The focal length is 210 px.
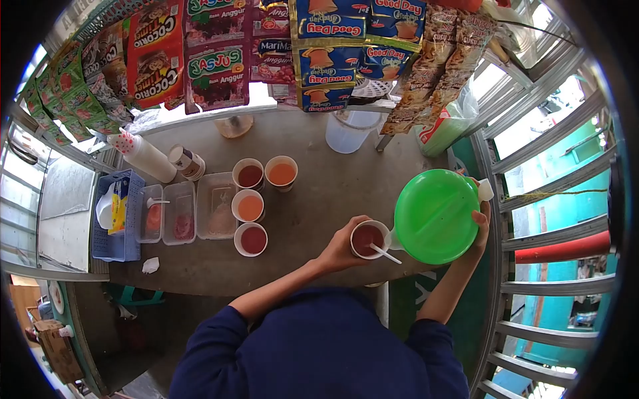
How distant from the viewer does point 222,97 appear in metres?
0.184

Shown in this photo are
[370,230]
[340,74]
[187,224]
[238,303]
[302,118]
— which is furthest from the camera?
[302,118]

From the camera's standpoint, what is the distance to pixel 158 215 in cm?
49.4

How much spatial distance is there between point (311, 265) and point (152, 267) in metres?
0.474

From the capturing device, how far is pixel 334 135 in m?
0.502

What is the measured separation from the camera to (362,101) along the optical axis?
336mm

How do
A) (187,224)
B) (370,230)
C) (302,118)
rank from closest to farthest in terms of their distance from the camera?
(370,230), (187,224), (302,118)

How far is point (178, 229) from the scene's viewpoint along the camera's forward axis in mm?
494

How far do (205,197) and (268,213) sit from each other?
0.184 meters

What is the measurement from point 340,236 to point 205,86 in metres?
0.323

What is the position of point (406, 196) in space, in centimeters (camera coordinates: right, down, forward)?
(15.1, -1.4, 30.3)

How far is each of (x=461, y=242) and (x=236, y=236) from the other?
437 mm

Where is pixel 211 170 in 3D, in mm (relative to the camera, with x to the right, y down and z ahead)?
(-299, -105, 556)

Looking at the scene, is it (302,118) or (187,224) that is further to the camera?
(302,118)

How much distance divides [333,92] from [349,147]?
269mm

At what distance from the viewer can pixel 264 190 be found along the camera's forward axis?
541 mm

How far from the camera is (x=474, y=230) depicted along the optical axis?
0.256m

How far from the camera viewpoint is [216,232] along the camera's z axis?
50.2 centimetres

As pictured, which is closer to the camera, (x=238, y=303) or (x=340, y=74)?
(x=340, y=74)

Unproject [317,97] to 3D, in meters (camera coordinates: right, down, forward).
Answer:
(0.009, -0.168, 0.287)

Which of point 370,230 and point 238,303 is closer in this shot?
point 238,303

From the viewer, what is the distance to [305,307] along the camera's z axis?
0.335m

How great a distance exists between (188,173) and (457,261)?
0.685 meters
